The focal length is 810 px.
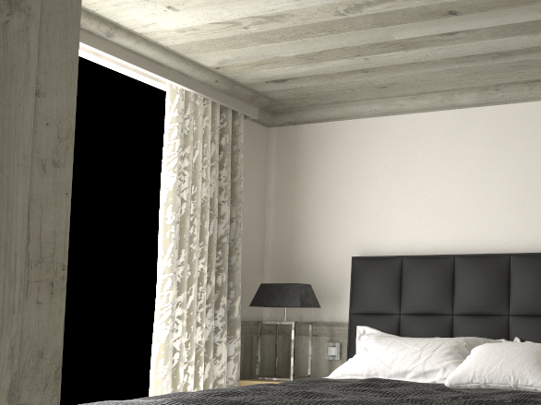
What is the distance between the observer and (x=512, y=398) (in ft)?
11.7

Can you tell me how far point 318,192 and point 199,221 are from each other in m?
1.12

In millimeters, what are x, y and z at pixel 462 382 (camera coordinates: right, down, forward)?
(1064, 1007, 4374)

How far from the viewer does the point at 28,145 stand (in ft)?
3.71

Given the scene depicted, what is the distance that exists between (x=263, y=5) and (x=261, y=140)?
7.36 ft

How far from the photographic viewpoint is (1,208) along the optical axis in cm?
106

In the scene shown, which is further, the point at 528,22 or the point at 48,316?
the point at 528,22

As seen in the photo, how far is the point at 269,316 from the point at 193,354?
1.05m

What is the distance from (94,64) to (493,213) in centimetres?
277

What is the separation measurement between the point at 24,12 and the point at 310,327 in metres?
4.93

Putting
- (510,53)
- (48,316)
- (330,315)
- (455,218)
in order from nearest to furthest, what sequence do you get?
(48,316), (510,53), (455,218), (330,315)

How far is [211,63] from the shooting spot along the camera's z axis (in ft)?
17.6

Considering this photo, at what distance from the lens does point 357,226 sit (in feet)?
19.8

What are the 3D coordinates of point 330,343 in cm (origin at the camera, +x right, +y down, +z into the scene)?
(45, 106, 599)

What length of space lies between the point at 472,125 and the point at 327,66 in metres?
1.17

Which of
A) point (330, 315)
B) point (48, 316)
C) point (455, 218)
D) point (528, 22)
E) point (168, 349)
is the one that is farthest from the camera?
point (330, 315)

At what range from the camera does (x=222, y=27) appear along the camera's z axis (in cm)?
470

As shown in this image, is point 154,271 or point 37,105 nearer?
point 37,105

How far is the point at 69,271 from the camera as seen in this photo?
4.91 m

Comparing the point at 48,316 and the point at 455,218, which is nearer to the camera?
the point at 48,316

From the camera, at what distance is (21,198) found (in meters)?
1.11

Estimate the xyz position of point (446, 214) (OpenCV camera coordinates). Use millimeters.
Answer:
(1255, 83, 5667)

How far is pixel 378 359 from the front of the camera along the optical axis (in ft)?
16.6
